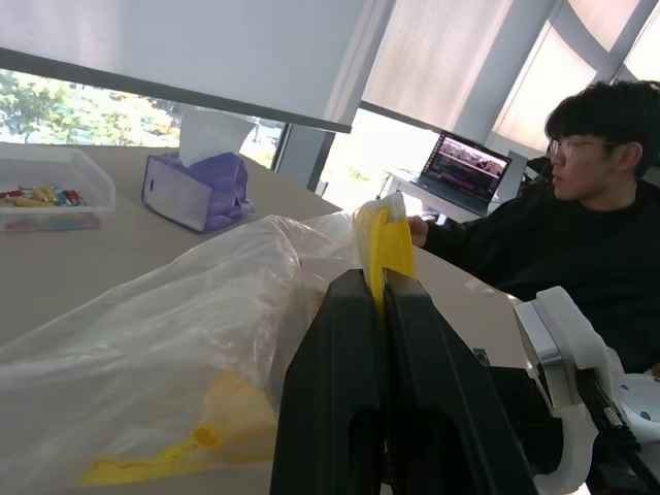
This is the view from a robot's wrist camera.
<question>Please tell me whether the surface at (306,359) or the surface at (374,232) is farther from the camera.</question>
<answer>The surface at (374,232)</answer>
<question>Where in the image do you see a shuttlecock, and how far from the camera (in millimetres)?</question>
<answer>Not in frame</answer>
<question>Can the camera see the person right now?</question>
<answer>Yes</answer>
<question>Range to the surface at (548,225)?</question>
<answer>895 mm</answer>
